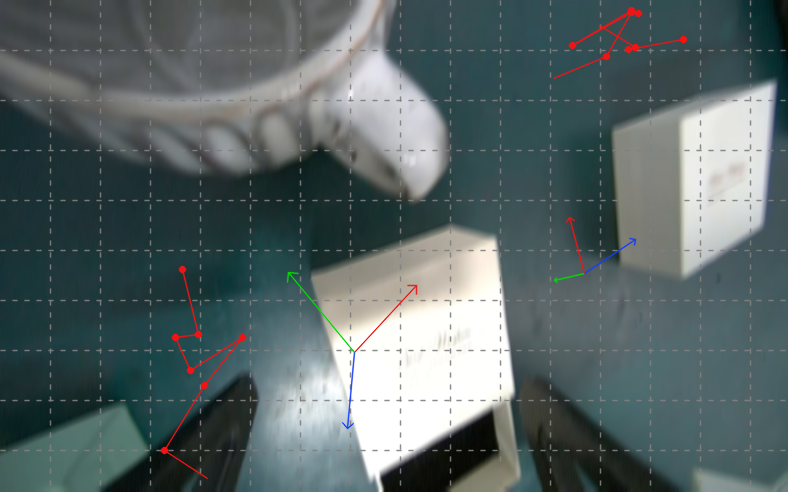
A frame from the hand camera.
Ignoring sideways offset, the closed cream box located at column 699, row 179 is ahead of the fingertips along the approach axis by 9.0 cm.
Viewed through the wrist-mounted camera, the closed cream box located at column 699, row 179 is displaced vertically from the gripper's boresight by 4.7 cm up.
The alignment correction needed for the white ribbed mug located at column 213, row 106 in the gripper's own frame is 3.0 cm to the left and 8.6 cm up.
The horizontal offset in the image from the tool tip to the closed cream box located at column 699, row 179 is 17.3 cm to the right.
